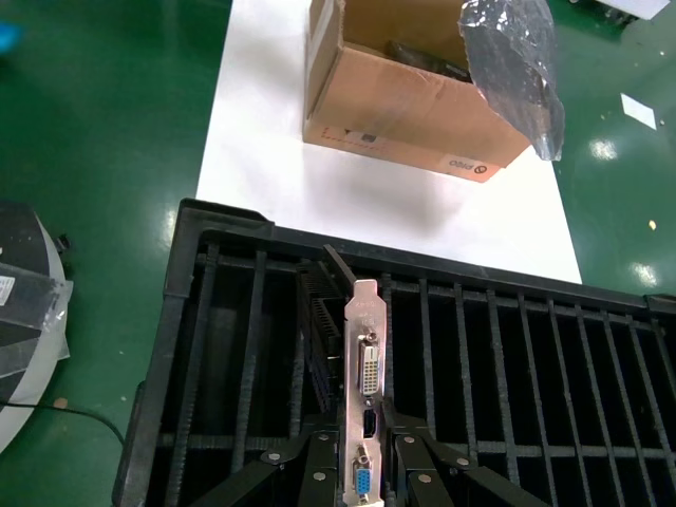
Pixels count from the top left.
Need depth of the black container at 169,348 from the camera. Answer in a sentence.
From the look of it, the black container at 169,348 is 29.6cm from the camera.
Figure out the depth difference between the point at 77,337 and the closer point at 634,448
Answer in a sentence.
The depth offset of the point at 77,337 relative to the point at 634,448 is 56.7cm.
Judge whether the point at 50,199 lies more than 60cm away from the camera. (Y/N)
Y
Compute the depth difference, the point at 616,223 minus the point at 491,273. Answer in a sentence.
The extra depth of the point at 616,223 over the point at 491,273 is 151.2cm.
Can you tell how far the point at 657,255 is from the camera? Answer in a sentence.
The point at 657,255 is at a depth of 195.2cm.
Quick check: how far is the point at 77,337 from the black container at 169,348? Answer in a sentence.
The segment joining the point at 77,337 and the black container at 169,348 has a length of 85.8cm.
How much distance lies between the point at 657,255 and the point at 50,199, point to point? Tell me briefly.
Straight-line distance, the point at 657,255 to the point at 50,199: 244.5cm.
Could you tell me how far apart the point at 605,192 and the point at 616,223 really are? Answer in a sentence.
Measured in 3D, the distance from the point at 605,192 to the point at 616,223 is 16.9cm.
